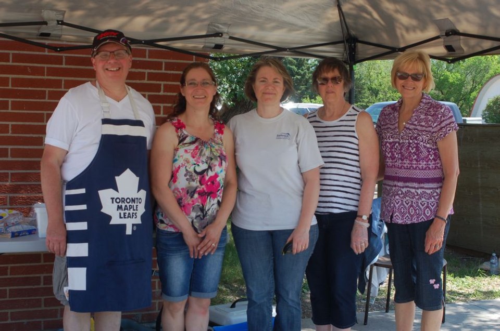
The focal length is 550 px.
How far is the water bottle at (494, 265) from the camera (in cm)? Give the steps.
Endpoints: (494, 253), (494, 274)
Physical span ≈ 25.8 cm
Span in the image = 274 - 253 = 21 px
Distance from the camera = focal length * physical span / span in the image = 550 * 25.8 / 21 = 675.7 cm
